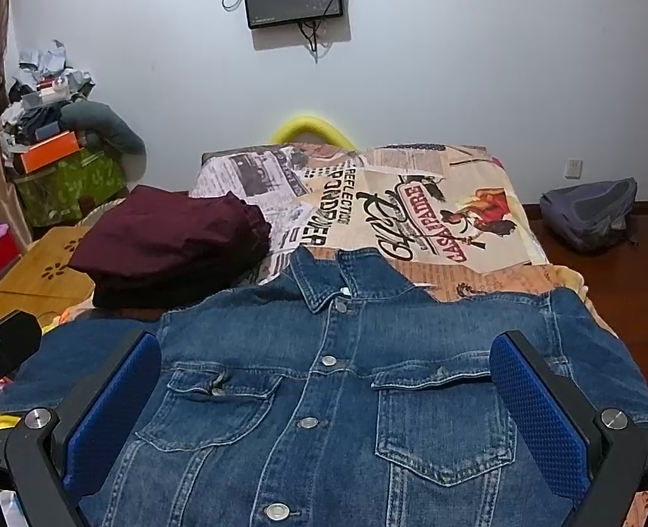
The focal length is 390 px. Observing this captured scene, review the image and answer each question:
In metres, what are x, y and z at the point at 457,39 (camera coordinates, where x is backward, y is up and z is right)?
(-1.337, 0.897, 0.548)

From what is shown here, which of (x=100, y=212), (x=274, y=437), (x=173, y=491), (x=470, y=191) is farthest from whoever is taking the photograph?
(x=100, y=212)

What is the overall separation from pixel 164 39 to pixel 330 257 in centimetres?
153.1

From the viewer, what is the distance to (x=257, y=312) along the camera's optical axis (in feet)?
1.703

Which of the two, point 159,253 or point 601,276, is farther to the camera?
point 601,276

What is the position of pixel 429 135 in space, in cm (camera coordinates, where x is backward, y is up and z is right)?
(-158.9, 54.5, 45.7)

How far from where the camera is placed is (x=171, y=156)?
1810 millimetres

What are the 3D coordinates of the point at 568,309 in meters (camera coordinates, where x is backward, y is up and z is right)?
(-0.388, -0.060, 0.281)

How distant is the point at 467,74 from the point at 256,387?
1.518m

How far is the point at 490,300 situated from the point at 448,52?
1.313 meters

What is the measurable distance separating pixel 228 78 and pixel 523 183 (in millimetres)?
1435

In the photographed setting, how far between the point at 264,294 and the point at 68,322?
1.089 ft

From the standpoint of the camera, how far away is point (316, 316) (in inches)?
19.87

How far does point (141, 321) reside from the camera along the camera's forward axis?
534 millimetres

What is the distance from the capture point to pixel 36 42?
1506mm

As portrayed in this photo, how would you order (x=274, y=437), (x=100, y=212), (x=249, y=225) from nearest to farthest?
(x=274, y=437) < (x=249, y=225) < (x=100, y=212)

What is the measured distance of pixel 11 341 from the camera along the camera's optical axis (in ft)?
0.364

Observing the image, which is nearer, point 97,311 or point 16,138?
point 97,311

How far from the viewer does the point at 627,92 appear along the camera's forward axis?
1288 millimetres

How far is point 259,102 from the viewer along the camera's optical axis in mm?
1606

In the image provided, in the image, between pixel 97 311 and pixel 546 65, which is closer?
pixel 97 311

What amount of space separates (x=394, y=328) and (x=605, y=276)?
4.207 ft

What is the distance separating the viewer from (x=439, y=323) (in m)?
0.450
